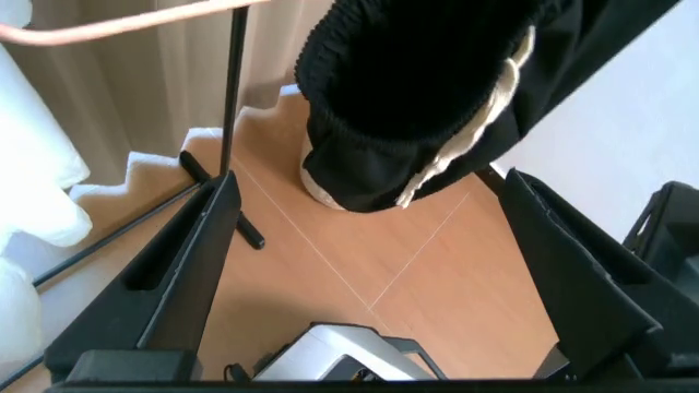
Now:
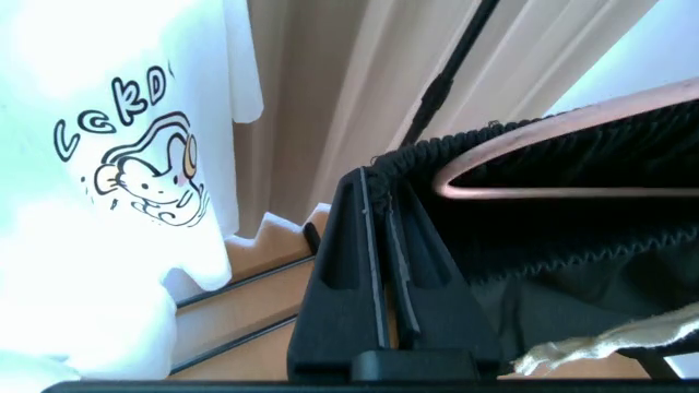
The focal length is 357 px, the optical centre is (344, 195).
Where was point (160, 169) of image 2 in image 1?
out of view
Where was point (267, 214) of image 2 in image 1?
[131, 154]
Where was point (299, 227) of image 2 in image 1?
[174, 159]
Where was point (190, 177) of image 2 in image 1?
out of view
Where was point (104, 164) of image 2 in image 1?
out of view
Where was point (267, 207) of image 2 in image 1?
[128, 147]
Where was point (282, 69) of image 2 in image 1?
out of view
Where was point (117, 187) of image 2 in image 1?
out of view
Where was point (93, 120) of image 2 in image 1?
out of view
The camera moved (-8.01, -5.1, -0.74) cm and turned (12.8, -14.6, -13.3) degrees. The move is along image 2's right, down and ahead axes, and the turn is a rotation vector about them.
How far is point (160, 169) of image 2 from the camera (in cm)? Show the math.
Match in image 1: out of view, so can't triangulate
Depth by eye ≈ 38.8 cm
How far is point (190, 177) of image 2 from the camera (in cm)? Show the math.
Match in image 1: out of view, so can't triangulate
Depth by eye ≈ 45.8 cm
